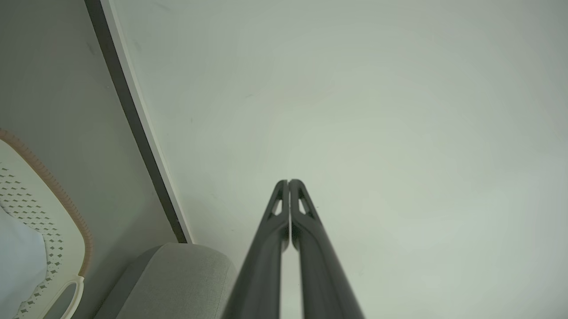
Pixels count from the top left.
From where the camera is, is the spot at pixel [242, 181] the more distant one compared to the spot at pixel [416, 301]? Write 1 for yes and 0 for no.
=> 0
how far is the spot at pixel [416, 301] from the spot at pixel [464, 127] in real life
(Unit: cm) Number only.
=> 101.3
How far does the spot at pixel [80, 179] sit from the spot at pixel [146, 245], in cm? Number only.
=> 34.1
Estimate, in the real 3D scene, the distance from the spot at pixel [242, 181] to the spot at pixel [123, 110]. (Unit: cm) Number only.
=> 41.9
